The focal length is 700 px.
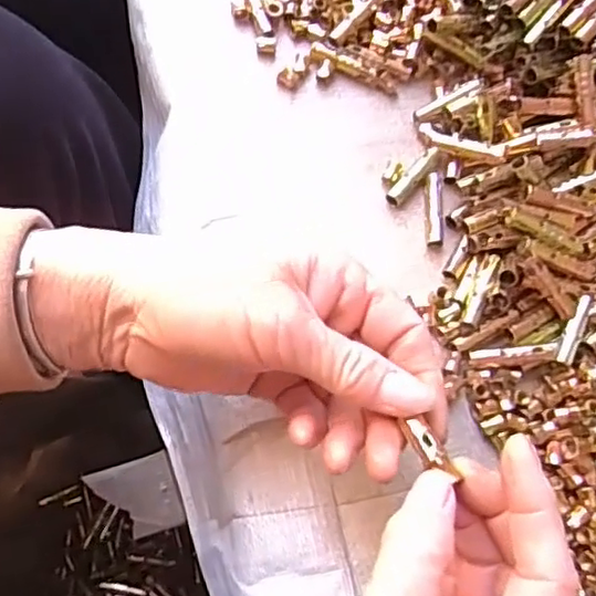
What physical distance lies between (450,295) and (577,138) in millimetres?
108

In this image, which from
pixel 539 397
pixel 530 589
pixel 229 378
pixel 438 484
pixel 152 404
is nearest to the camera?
pixel 530 589

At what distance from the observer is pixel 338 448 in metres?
0.254

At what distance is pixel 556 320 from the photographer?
0.344 m

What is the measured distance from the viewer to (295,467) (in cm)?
31.9

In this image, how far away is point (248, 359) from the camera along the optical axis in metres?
0.254

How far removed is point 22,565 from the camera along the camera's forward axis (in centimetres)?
58.9

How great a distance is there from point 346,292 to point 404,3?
206 millimetres

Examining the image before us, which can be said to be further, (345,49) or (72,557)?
(72,557)

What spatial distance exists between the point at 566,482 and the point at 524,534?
107mm

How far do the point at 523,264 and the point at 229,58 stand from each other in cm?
19.2

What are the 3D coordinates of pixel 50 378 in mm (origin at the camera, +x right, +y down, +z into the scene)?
(-103, 33, 290)

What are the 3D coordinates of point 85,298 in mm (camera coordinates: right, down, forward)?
(-78, 0, 258)

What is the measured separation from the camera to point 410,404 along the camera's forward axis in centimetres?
24.8

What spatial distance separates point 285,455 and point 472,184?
16.4 centimetres

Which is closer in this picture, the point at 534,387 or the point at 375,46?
the point at 534,387

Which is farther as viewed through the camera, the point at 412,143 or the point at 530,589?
the point at 412,143

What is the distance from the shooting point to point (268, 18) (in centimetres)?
38.5

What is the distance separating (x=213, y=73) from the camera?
0.377 metres

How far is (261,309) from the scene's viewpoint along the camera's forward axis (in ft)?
0.812

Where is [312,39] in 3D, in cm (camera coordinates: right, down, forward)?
(0.8, -14.3, 38.4)

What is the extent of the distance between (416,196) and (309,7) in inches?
4.93

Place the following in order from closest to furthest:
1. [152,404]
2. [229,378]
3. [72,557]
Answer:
[229,378]
[152,404]
[72,557]
